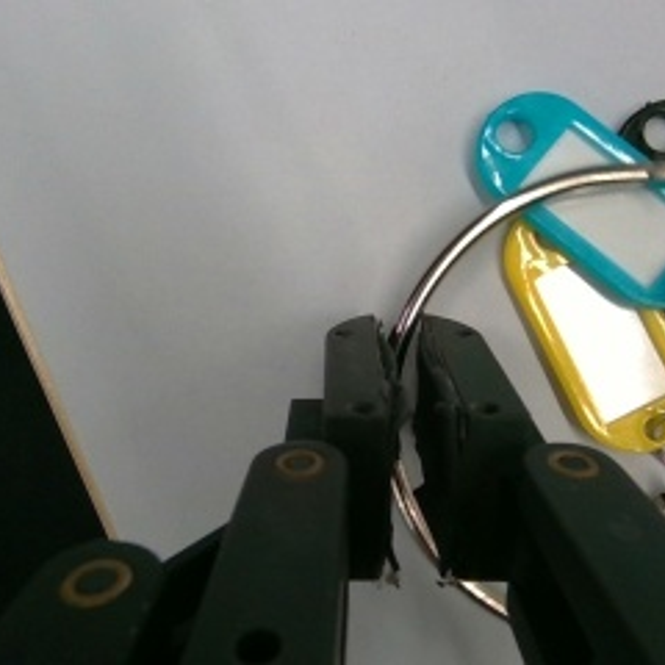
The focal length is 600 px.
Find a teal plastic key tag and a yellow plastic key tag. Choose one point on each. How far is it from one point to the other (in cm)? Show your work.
Teal plastic key tag: pixel (635, 234), depth ≈ 10.6 cm
Yellow plastic key tag: pixel (610, 350), depth ≈ 10.8 cm
Offset across the image ≈ 2.1 cm
Depth offset = 10.8 - 10.6 = 0.2 cm
Straight-line distance = √(offset across the image² + depth offset²) = √(2.1² + 0.2²) = 2.1 cm
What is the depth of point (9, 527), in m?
0.191
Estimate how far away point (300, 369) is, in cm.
11.3
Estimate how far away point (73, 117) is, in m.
0.115
